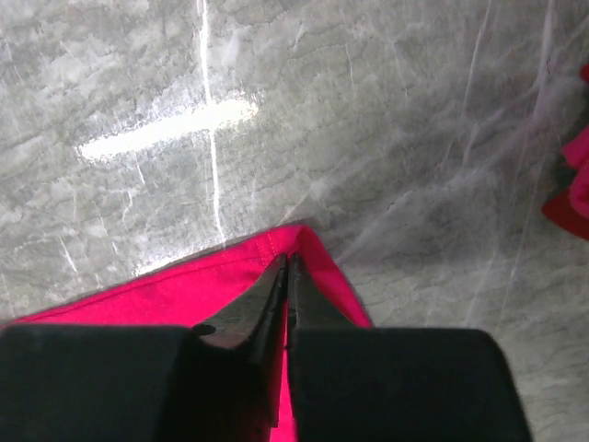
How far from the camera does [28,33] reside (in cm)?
13.1

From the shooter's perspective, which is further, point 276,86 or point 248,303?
point 276,86

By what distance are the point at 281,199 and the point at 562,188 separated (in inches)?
4.23

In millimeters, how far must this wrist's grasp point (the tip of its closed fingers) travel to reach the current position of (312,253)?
11

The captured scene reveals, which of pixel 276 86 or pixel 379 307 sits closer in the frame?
pixel 276 86

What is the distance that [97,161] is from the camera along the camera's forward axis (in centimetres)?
14.7

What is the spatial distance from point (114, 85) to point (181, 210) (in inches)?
2.11

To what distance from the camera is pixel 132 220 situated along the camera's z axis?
156 millimetres

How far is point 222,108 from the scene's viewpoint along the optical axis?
0.135 metres

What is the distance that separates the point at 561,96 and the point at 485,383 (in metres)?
0.132

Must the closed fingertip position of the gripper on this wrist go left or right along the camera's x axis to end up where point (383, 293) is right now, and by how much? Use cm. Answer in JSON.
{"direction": "right", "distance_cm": 4.1}

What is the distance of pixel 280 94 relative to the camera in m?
0.132

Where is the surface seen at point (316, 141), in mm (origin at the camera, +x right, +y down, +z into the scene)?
(5, -29, 137)

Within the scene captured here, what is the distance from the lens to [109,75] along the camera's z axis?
134mm

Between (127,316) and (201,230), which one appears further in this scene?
(127,316)

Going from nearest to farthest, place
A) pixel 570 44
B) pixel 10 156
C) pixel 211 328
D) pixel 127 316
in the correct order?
pixel 211 328
pixel 570 44
pixel 10 156
pixel 127 316

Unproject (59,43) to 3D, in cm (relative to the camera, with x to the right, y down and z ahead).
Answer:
(-8.9, -6.5, 13.2)

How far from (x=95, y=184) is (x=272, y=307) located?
10.3cm

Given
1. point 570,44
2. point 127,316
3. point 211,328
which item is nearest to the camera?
point 211,328

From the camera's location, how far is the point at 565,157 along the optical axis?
0.131m

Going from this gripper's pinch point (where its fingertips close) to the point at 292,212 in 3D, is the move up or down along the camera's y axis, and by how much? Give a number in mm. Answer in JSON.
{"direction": "up", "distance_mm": 21}

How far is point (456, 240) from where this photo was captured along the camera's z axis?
0.480 feet

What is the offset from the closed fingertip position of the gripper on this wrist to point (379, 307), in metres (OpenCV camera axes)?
(0.040, 0.021, 0.011)

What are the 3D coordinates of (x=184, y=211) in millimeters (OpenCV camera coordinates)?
(-49, -3, 152)

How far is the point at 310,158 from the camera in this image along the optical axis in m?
0.139

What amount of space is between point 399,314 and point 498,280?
0.044 metres
